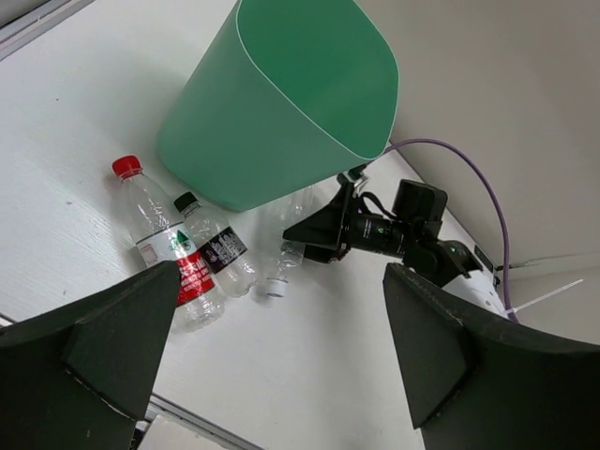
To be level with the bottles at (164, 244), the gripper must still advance 17.5 centimeters.
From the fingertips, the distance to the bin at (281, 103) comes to 22.1 centimeters.
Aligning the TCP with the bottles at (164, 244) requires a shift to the left.
